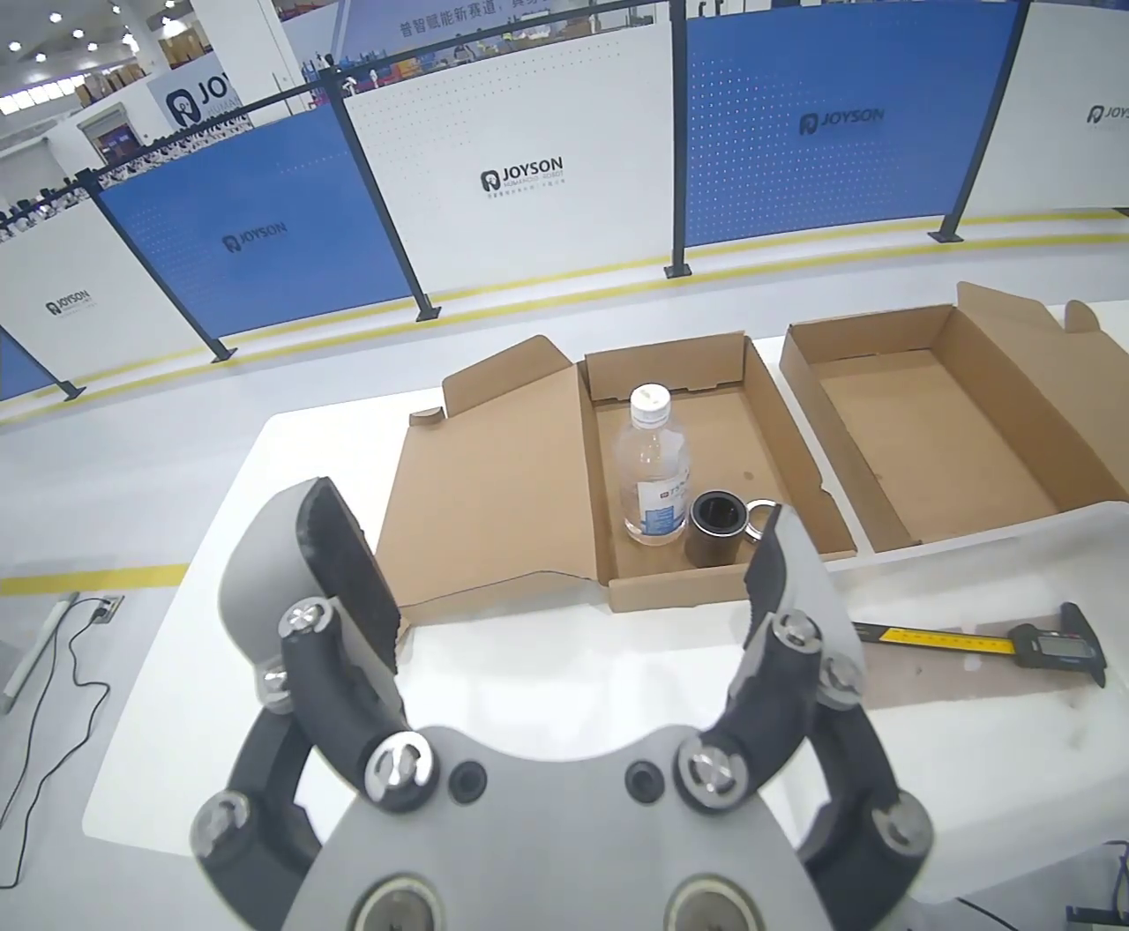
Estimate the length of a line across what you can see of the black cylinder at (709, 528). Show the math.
Physical size ≈ 4.5 cm
Opposite edges: (688, 525), (742, 533)
Apparent size = √((742 − 688)² + (533 − 525)²) = 55 px
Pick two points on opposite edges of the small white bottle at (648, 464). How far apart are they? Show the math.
Physical size ≈ 5.9 cm
Opposite edges: (618, 468), (689, 460)
Apparent size = √((689 − 618)² + (468 − 460)²) = 71 px
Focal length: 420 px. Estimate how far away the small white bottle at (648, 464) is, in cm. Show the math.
Depth = focal length × physical size ÷ apparent size = 420 × 5.9 ÷ 71 = 34.9 cm
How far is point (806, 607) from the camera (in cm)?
8.9
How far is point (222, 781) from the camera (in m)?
0.38
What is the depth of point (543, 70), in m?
1.71
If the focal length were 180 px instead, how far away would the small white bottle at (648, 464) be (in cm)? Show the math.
Depth = focal length × physical size ÷ apparent size = 180 × 5.9 ÷ 71 = 15.0 cm
